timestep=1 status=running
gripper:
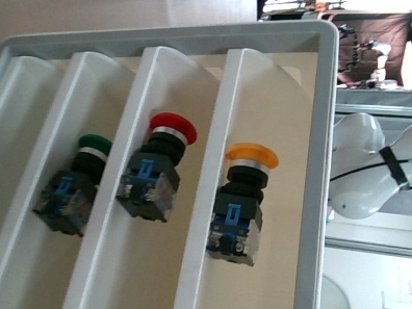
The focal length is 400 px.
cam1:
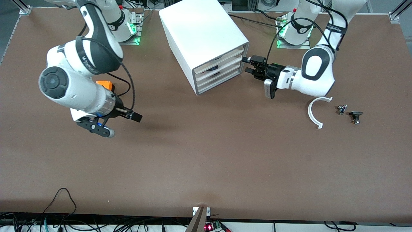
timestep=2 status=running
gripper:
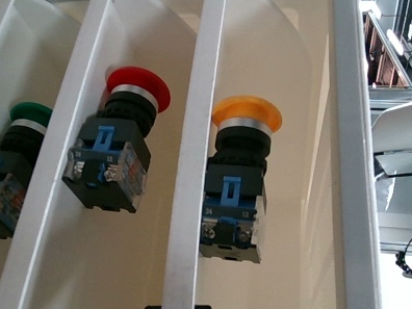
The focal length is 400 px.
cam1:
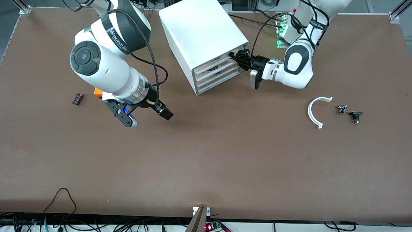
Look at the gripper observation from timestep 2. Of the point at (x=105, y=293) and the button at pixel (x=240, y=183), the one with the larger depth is the point at (x=105, y=293).
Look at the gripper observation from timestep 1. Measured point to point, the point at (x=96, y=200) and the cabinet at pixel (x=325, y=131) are 15 centimetres apart.
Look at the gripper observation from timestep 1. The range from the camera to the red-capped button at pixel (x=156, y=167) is 28 centimetres.
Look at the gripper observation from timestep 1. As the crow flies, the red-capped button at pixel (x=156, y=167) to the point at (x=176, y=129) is 4 centimetres.
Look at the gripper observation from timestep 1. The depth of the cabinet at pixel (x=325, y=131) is 24 centimetres.
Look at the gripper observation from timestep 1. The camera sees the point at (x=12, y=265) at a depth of 27 centimetres.
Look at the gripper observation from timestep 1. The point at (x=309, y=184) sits 23 centimetres from the camera.
